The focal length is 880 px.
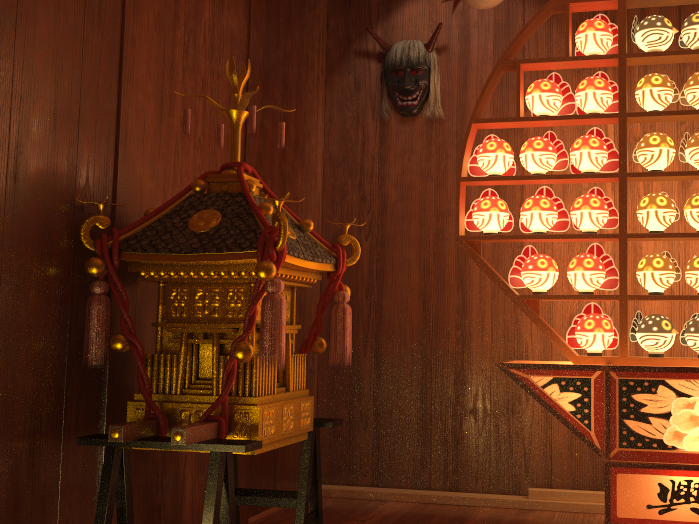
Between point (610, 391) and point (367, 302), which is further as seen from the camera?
point (367, 302)

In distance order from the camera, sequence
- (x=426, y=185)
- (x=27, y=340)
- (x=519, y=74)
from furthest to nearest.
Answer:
(x=426, y=185), (x=519, y=74), (x=27, y=340)

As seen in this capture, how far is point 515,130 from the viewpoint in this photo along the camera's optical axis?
3.87 metres

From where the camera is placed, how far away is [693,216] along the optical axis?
9.86ft

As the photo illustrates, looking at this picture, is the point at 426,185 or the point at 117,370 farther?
the point at 426,185

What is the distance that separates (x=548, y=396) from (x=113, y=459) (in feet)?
4.76

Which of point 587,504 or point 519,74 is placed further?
point 587,504

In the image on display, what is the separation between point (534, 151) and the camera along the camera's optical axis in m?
3.19

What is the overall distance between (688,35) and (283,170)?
5.52 feet

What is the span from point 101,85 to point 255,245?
2.22ft

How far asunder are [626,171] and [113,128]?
5.68 ft

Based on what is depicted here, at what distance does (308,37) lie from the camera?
3984 mm

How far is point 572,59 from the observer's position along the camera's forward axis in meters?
3.19

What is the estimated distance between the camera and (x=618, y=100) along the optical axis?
123 inches

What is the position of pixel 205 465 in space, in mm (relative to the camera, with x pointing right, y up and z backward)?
(-486, -693, -3095)

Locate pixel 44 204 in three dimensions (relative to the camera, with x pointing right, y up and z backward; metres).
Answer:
(-0.76, 0.15, -2.32)

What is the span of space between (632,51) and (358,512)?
7.42ft

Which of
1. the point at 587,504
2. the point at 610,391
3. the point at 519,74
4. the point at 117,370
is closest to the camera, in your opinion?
the point at 117,370

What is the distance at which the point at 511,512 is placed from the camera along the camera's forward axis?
3.55 metres

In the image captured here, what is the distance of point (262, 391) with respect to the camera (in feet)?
7.83

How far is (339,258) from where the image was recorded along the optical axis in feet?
8.87

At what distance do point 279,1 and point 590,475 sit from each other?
2.36 metres

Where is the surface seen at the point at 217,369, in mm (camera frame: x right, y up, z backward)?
(-345, -284, -2393)
